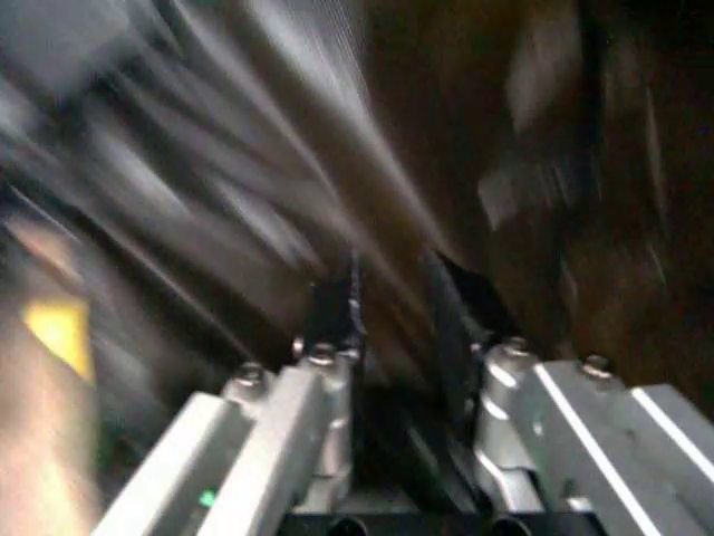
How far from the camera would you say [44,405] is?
0.430 metres

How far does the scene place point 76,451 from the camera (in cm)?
42.5
